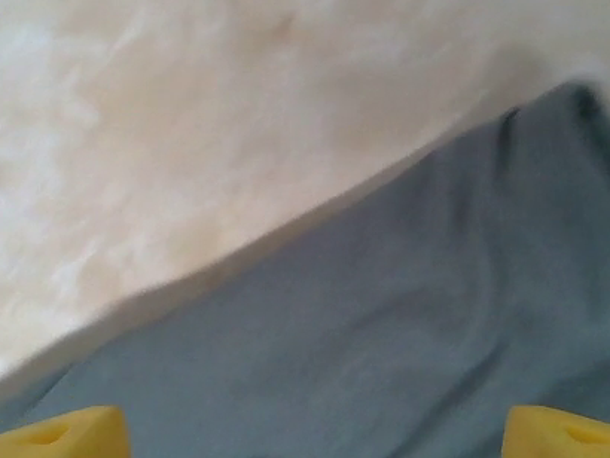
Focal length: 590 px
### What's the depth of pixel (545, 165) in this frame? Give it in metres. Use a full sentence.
From the viewpoint of this photo, pixel (545, 165) is 0.173 metres away.

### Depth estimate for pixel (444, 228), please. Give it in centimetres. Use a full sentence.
The camera is separated from pixel (444, 228) by 18.4 centimetres.

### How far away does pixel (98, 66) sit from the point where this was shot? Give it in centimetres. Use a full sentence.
Along the camera's viewing axis, pixel (98, 66) is 22.4 centimetres out.

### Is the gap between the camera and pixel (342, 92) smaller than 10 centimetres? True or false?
false

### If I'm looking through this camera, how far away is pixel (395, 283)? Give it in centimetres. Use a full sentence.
From where the picture was taken, pixel (395, 283) is about 18.9 centimetres away.

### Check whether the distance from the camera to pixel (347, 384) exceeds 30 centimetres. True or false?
false

